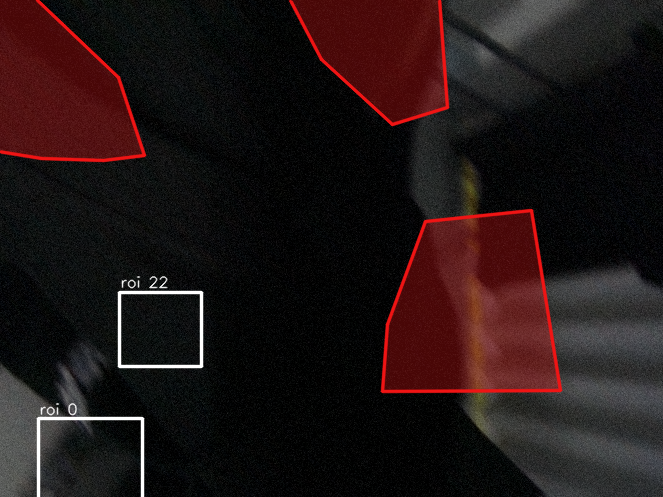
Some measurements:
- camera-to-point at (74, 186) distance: 7.9cm
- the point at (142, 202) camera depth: 7.9cm
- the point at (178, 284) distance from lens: 8.2cm
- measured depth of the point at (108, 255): 8.3cm
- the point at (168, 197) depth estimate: 7.8cm
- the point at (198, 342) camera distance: 8.3cm
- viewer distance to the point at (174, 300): 8.3cm
